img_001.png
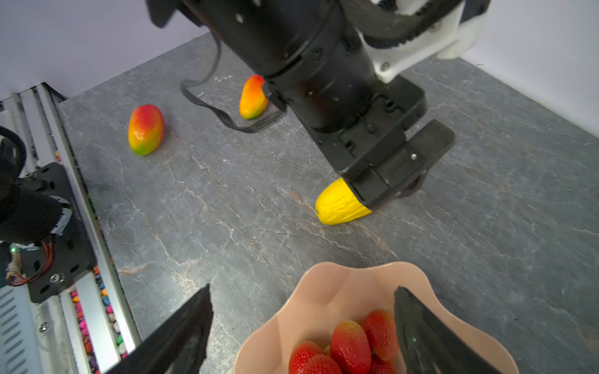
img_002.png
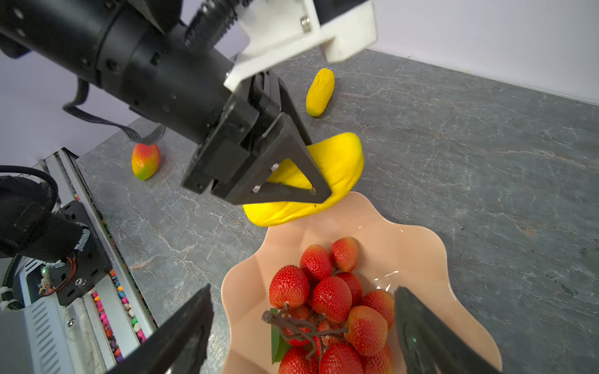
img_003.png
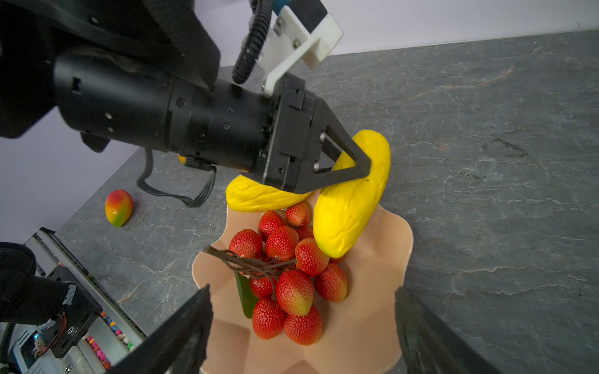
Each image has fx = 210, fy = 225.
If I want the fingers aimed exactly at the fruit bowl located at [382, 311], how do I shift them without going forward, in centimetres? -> Right: 7.7 centimetres; down: 10.4 centimetres
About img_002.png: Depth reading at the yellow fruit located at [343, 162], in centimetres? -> ~17.2 centimetres
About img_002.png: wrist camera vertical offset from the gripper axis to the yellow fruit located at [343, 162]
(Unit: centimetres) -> Up: 2.2 centimetres
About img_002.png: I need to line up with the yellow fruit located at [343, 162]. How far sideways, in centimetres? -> Right: 3.6 centimetres
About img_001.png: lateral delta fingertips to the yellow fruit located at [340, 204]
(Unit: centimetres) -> Right: 5.1 centimetres
